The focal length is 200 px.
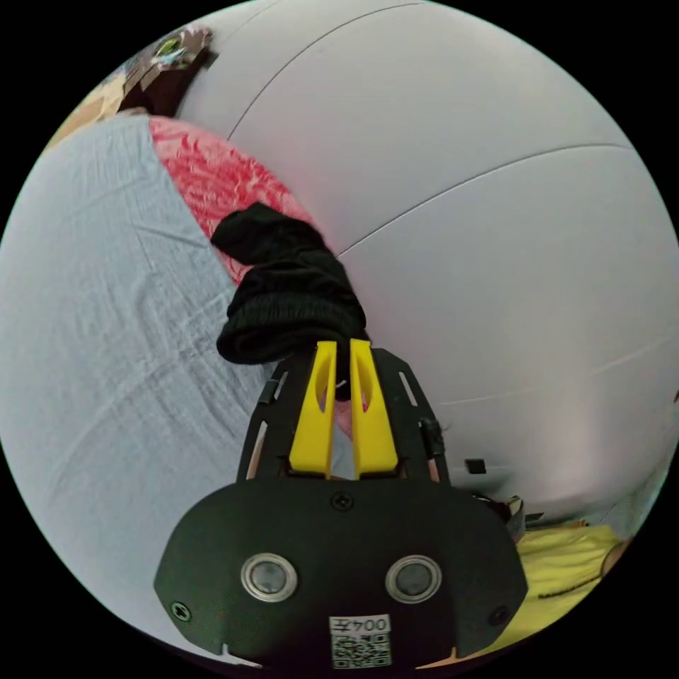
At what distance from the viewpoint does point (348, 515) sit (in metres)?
0.042

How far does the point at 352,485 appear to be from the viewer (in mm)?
50

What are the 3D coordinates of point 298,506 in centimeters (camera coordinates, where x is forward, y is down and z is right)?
(4.4, 4.3, -1.2)

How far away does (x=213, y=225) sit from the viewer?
11.90 inches

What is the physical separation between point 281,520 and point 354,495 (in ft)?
0.071

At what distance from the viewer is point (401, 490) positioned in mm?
48

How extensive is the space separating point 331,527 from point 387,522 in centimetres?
1.5

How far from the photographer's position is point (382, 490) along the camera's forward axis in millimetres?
49

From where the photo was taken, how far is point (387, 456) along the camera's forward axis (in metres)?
0.065

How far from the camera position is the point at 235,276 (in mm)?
317

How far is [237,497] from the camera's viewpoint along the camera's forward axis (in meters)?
0.044

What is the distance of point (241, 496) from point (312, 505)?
2.1 cm

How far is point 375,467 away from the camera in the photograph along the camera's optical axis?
0.203 ft

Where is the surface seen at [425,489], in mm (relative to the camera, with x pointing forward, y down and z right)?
(48, 42, 24)

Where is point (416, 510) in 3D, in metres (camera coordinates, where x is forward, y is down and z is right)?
(0.043, 0.046, 0.021)
